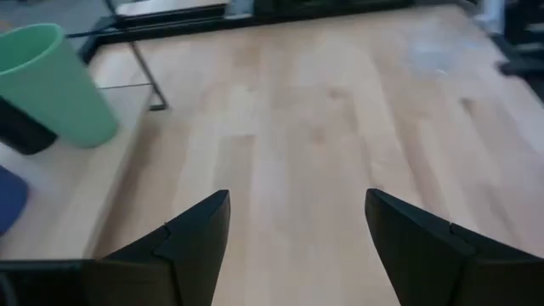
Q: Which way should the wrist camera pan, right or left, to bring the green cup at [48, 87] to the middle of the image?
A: left
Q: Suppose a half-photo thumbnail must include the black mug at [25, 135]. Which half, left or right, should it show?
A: left
